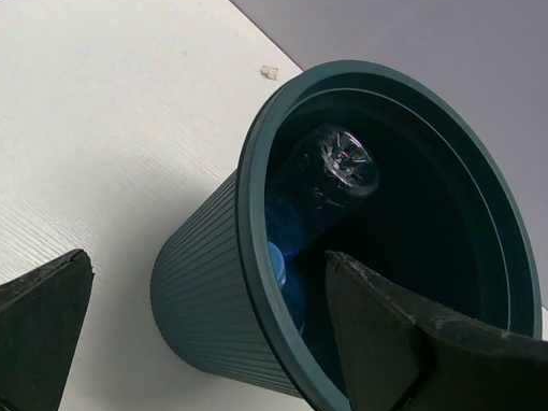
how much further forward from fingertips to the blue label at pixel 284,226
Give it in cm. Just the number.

11.3

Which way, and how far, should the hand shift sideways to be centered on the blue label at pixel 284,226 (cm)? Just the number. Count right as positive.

+5.2

